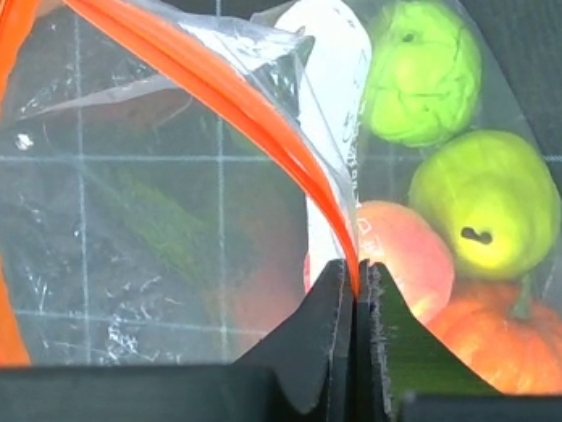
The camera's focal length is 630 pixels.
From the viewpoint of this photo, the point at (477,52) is 329 mm away.
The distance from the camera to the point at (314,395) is 75 mm.
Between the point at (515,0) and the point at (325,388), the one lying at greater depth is the point at (515,0).
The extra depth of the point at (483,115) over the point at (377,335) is 232 mm.
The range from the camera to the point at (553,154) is 320 mm.
